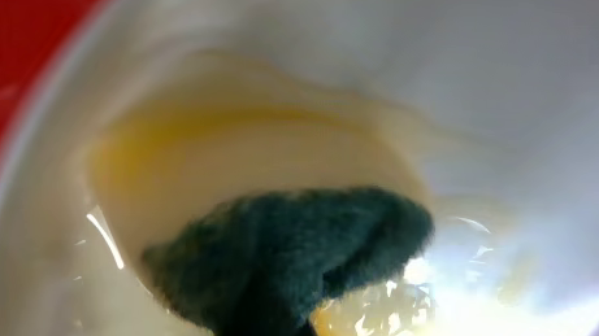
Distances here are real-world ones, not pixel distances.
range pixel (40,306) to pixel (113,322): 15 millimetres
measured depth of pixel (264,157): 79 millimetres
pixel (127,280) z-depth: 85 millimetres
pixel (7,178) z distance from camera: 69 millimetres
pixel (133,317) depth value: 87 millimetres
